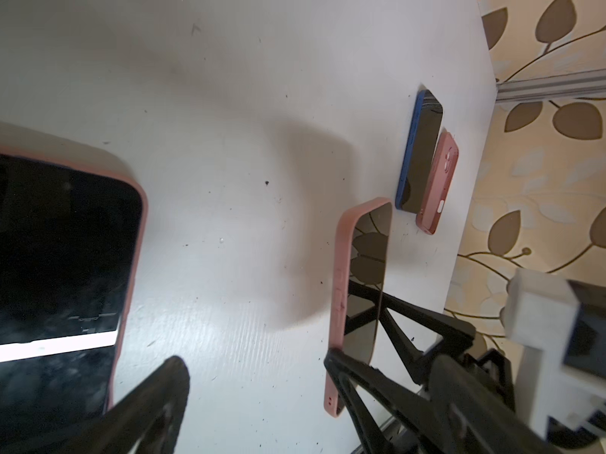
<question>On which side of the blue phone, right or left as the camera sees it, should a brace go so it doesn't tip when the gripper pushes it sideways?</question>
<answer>right</answer>
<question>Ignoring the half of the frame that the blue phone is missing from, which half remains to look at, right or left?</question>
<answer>right</answer>
